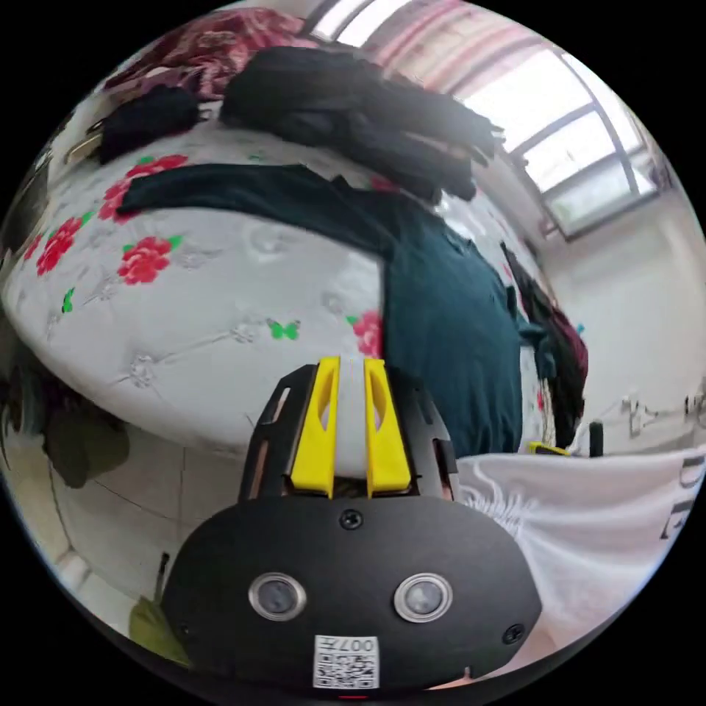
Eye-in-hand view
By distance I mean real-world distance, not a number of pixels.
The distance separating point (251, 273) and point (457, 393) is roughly 0.33 m.
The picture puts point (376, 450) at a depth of 0.07 m.
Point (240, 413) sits 0.17 m from the camera.
